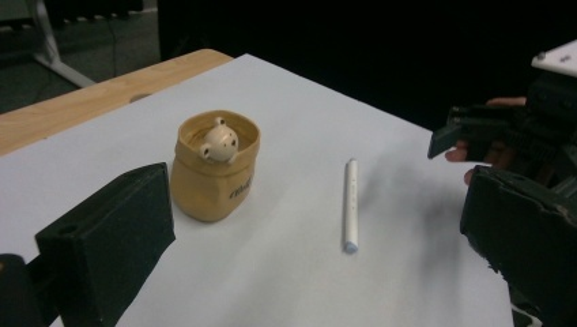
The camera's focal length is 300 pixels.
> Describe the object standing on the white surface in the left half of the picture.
It is a tan, sack-shaped container with a small pale animal head peeking out of the top.
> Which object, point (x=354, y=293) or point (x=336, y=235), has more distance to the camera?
point (x=336, y=235)
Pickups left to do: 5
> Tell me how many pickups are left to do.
There are 5 pickups left to do.
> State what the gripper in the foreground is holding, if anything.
The gripper isn't holding anything.
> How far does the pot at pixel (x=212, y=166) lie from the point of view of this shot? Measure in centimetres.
roughly 24.2 centimetres
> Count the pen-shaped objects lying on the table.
Just one.
